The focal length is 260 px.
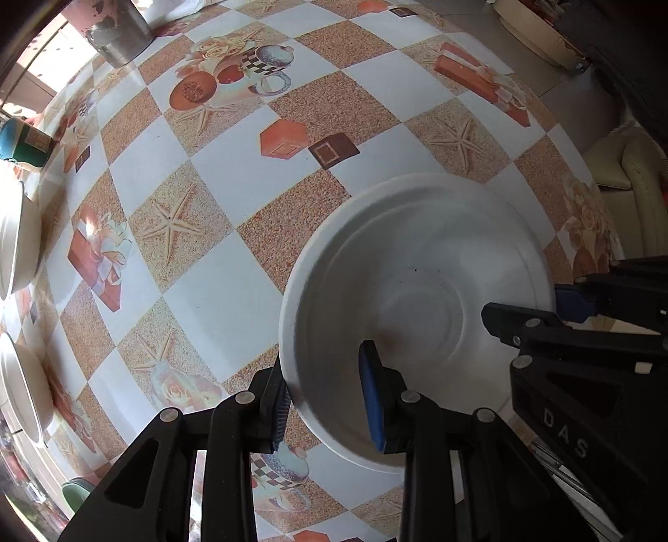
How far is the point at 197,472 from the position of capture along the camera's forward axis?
0.130m

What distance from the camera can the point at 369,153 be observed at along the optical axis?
136 mm

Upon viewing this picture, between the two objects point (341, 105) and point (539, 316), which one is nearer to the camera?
point (539, 316)

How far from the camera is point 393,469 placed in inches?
3.38

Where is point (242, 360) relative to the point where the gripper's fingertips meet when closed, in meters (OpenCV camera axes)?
(-0.047, 0.007, 0.002)

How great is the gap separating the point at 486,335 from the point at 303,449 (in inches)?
4.90

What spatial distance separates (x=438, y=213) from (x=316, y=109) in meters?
0.106

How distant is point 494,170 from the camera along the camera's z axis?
0.136 metres

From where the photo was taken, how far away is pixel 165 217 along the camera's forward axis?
134 mm

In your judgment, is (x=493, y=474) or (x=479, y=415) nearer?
(x=493, y=474)

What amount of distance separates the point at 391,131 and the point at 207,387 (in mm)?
193

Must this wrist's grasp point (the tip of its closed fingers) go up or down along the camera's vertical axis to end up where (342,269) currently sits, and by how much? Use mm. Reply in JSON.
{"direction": "up", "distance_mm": 41}

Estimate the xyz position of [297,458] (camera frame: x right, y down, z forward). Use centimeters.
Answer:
(-1.9, 10.8, 13.2)

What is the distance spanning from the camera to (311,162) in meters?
0.135

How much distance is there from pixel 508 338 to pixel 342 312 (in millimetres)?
82

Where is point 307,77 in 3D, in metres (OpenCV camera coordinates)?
(-0.014, -0.146, 0.137)

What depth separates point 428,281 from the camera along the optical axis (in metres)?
0.126

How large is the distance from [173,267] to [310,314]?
96 millimetres

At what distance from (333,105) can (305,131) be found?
0.028 metres

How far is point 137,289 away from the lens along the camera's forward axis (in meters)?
0.133

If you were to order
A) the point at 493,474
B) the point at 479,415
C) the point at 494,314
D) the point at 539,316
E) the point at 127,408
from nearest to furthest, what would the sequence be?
the point at 493,474, the point at 479,415, the point at 539,316, the point at 494,314, the point at 127,408

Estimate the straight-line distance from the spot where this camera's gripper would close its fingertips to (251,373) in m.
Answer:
0.045

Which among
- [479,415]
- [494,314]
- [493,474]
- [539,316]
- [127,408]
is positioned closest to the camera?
[493,474]

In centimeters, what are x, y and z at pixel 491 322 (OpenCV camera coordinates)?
(8.4, 1.9, 11.2)

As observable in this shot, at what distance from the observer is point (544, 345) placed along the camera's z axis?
0.075 m

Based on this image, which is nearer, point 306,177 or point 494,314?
point 494,314

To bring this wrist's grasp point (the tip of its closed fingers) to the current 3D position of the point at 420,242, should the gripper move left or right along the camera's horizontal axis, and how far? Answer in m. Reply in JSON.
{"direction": "right", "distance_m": 0.043}
